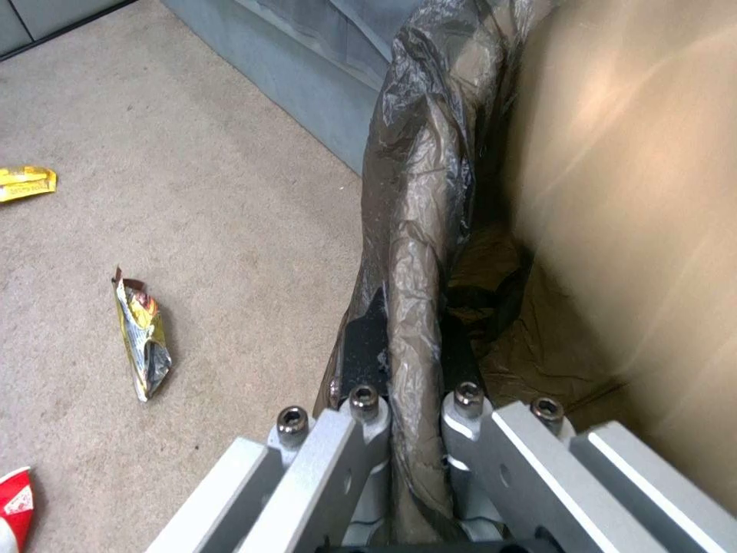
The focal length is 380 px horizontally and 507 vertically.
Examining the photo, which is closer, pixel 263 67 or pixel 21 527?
pixel 21 527

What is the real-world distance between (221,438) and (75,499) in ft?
0.63

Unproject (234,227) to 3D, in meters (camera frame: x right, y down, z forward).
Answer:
(-0.251, -0.074, 0.700)

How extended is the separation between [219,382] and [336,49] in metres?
0.40

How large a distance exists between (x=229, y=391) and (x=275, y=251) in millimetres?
206

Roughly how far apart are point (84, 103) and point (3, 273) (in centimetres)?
40.9

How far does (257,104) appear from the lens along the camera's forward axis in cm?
89.5

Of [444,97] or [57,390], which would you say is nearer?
[444,97]

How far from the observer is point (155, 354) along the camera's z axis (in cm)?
54.3

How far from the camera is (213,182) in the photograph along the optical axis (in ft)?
2.54

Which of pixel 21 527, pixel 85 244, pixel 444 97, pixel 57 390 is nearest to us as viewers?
pixel 444 97

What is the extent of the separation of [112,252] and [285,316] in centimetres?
38.1

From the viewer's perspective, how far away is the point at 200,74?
0.94 m

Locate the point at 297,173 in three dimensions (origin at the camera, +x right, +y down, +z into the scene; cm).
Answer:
(-14.3, -16.2, 75.8)

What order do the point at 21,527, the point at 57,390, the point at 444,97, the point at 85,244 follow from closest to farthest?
the point at 444,97, the point at 21,527, the point at 57,390, the point at 85,244

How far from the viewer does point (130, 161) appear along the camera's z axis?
0.81 m

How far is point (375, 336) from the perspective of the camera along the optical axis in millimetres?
126

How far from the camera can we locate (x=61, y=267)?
2.249 feet

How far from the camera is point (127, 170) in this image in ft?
2.63

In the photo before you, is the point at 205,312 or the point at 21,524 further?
the point at 205,312

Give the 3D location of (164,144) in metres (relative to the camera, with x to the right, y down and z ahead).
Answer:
(-0.459, -0.230, 0.837)

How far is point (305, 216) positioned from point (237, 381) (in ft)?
0.86

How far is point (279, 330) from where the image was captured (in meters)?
0.58
